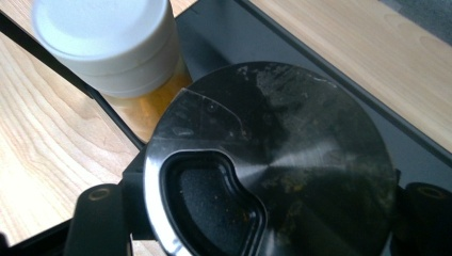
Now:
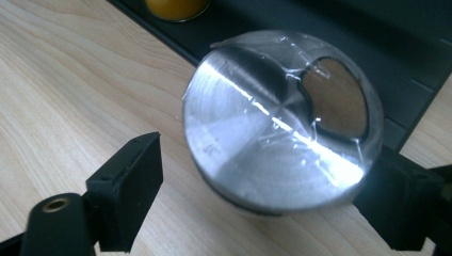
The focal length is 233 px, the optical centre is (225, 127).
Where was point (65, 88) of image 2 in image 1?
out of view
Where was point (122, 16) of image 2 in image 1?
hidden
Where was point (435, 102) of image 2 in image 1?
out of view
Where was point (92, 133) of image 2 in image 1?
out of view
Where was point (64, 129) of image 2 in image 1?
out of view
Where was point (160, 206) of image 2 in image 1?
out of view
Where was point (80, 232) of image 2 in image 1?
on the gripper
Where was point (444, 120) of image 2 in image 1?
out of view
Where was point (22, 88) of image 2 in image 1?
out of view
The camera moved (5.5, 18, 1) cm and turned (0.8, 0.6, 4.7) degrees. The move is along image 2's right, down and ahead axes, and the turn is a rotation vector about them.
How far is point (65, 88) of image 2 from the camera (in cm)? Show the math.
Match in image 1: out of view, so can't triangulate
Estimated depth: about 20.4 cm
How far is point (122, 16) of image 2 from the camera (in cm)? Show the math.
Match in image 1: hidden, so can't triangulate
Estimated depth: about 23.0 cm
